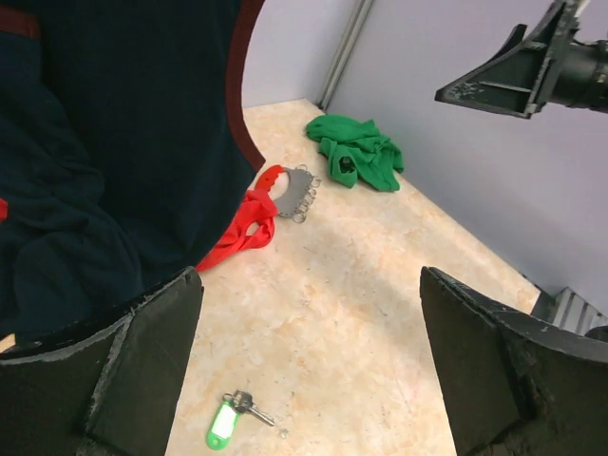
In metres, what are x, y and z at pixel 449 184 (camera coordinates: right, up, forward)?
(0.329, 0.102, 0.864)

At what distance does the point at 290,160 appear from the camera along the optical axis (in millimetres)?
746

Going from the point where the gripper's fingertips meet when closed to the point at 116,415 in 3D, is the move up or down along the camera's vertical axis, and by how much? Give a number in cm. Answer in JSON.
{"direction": "down", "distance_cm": 2.4}

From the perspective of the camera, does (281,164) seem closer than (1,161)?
No

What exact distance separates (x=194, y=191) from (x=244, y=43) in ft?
0.489

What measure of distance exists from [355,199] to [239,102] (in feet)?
1.380

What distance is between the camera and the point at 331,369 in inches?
18.26

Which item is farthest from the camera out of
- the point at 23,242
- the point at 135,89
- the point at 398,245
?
the point at 398,245

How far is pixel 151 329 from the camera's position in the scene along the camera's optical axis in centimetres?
10.3

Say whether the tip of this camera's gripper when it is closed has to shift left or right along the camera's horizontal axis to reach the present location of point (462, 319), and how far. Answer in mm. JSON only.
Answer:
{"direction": "right", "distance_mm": 43}

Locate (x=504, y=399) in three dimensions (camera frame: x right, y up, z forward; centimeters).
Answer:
(4.4, -3.9, 8.3)

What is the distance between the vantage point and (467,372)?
0.103 m

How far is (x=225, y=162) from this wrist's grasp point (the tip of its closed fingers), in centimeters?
25.4

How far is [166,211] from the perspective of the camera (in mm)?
388

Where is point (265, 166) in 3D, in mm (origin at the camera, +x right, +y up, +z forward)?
(-82, 117, 703)

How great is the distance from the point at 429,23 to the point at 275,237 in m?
0.580

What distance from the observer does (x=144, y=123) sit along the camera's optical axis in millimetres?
333

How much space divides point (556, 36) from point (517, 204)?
1.733ft

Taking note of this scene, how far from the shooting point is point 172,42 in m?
0.293

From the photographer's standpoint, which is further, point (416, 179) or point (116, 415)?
point (416, 179)

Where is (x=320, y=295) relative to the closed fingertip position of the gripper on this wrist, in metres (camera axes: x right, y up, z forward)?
(0.016, -0.078, 0.388)

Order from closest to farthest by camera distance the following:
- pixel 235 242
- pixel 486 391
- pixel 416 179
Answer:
pixel 486 391 < pixel 235 242 < pixel 416 179

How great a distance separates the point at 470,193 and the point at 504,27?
335mm

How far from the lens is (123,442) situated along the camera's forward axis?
8.8 centimetres

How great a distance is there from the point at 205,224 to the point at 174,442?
0.716 ft

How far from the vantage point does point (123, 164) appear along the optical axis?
0.368m

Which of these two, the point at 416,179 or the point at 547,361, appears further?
the point at 416,179
